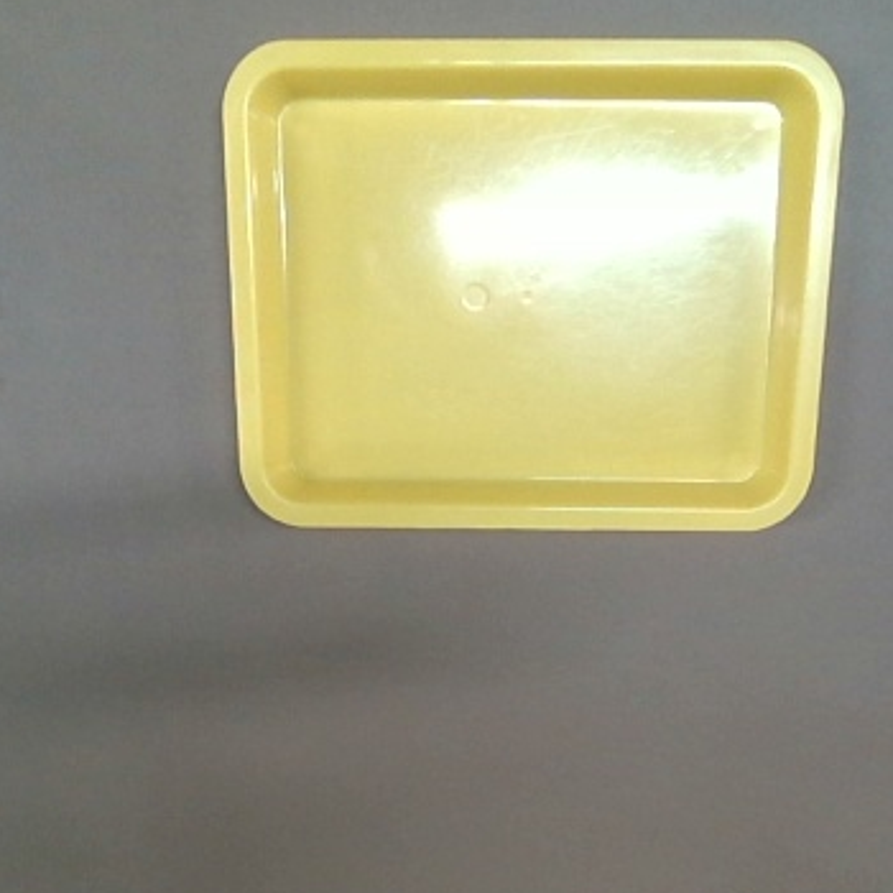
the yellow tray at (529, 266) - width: 332 mm
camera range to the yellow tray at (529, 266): 568 mm
